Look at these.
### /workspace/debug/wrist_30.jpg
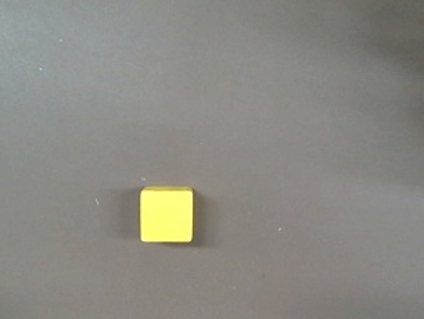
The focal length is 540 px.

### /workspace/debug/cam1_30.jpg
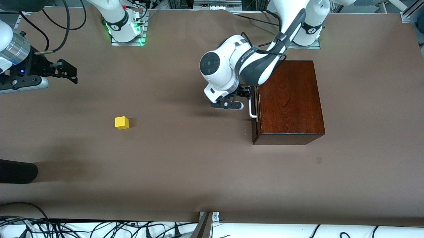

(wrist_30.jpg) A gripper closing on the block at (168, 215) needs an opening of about 52 millimetres.
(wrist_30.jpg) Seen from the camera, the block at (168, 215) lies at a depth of 514 millimetres.
